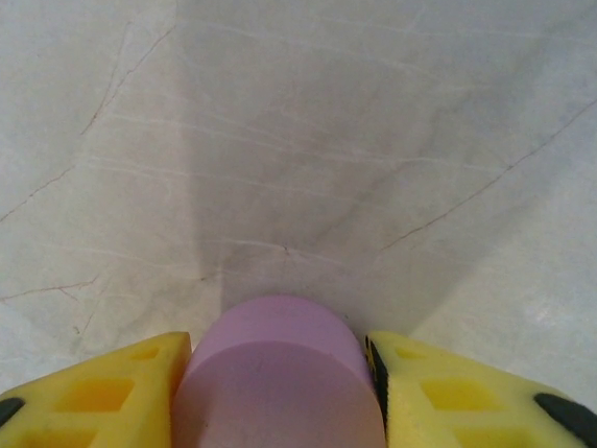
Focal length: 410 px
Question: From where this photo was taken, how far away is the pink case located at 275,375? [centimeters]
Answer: ~7.1cm

